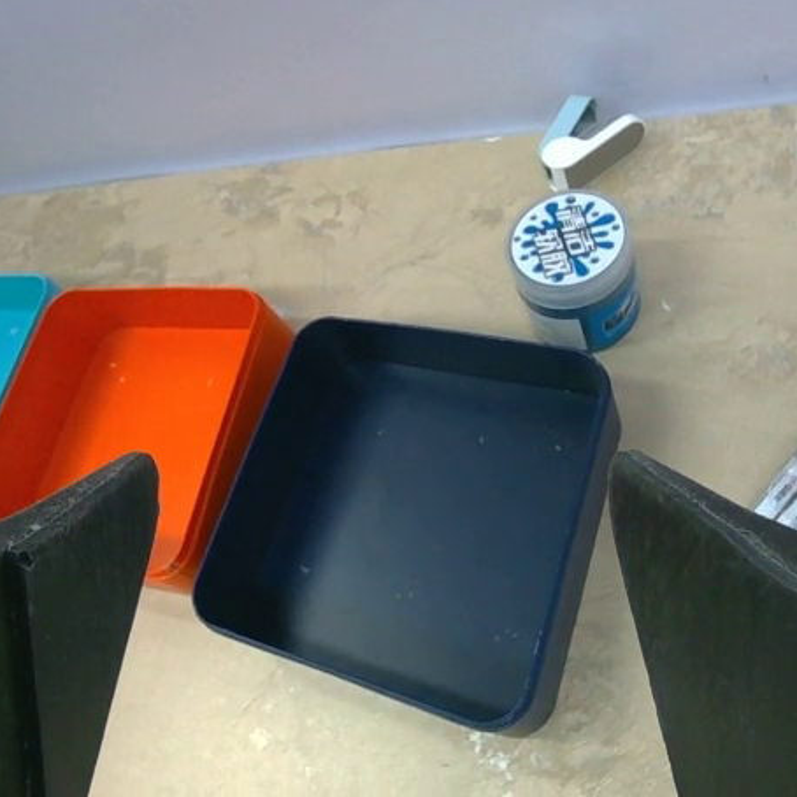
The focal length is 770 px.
> Is the end effector offset to the right relative to the orange bin at (150, 362)? Return a boolean.
true
> Looking at this image, is the orange bin at (150, 362) placed to the right or the left of the rectangular navy-blue plastic tray at (394, 569)?
left
> Moving the orange bin at (150, 362) toward the rectangular navy-blue plastic tray at (394, 569): up or down, as seen in the picture?
down
> Would a 20 centimetres forward shift leave the gripper's fingertips beyond the orange bin at (150, 362)? Return a boolean.
false
